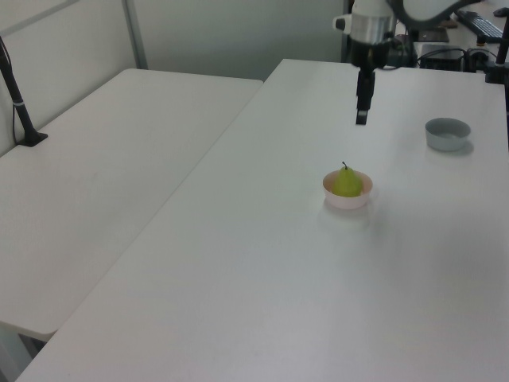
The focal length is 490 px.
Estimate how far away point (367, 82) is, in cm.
94.8
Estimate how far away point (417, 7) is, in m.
0.79
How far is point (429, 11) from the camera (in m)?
0.79
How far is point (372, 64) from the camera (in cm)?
95.7
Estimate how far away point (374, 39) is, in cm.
92.2
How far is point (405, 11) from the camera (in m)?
0.80
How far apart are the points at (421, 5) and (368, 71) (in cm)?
19.7
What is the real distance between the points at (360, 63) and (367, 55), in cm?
2.2
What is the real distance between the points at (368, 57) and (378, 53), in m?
0.02
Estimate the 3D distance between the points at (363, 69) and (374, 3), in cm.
12.7
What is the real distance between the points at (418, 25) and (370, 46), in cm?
17.4
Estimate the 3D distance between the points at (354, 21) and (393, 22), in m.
0.07
